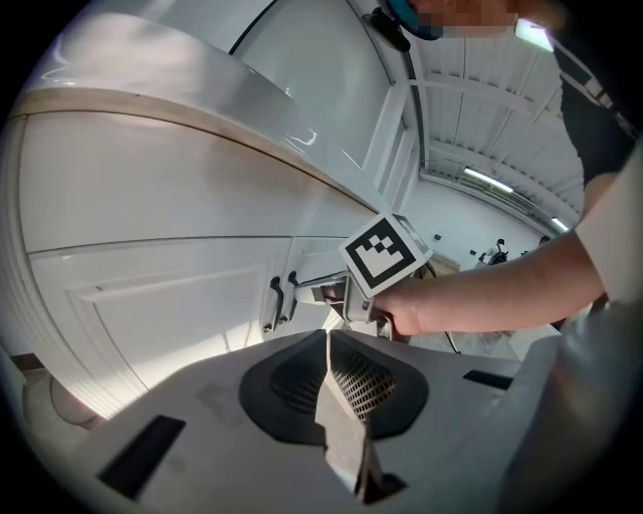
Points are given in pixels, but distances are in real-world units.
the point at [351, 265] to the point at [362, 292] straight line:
3 cm
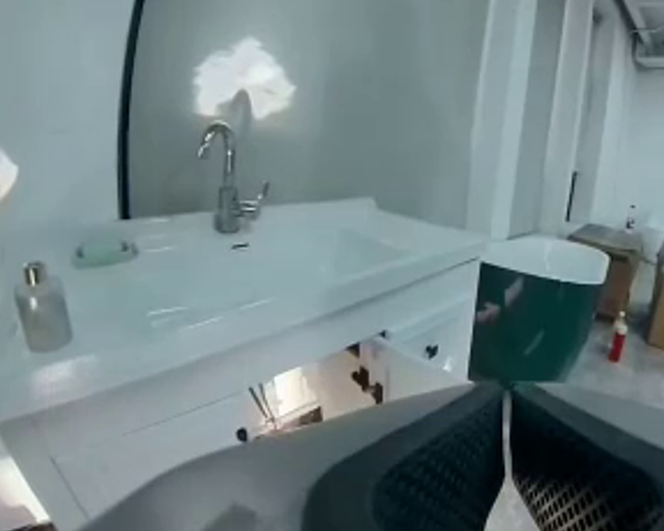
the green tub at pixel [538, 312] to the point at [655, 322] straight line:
105 cm
